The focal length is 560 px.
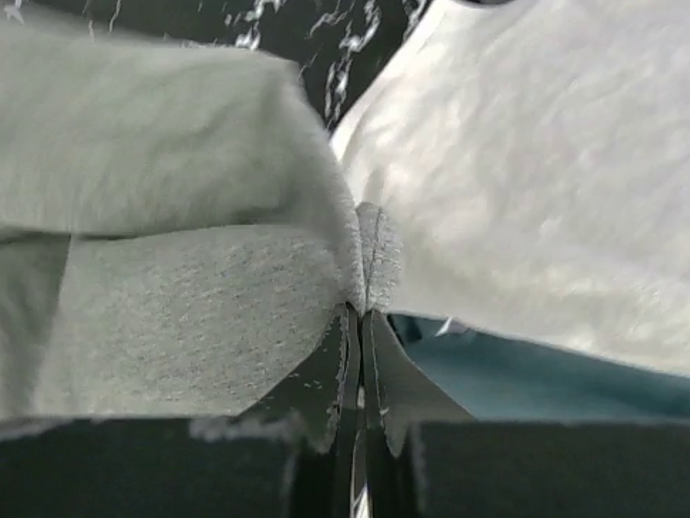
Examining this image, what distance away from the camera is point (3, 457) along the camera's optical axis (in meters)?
0.033

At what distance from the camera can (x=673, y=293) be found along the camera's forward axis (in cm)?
23.3

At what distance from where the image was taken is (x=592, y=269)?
0.880 ft

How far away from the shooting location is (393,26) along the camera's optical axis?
509mm

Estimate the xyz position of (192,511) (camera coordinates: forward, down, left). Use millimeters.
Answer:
(30, 14, 8)

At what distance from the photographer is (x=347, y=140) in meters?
0.462

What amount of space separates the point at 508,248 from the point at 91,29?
0.300 m

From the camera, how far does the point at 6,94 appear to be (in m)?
0.212

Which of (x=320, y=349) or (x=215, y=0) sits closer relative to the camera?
(x=320, y=349)

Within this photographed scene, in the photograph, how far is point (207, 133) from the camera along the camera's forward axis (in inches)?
7.95

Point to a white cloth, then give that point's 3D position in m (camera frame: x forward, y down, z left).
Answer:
[589,185], at (0.321, -0.043, -0.144)

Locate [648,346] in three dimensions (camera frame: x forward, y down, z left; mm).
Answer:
(235, 38, -131)

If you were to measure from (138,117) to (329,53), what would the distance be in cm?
29.7

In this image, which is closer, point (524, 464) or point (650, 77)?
point (524, 464)

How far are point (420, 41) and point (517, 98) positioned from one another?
0.143 m

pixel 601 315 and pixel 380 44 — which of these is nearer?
pixel 601 315

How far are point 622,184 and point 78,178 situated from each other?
271mm

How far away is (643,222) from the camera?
0.914ft
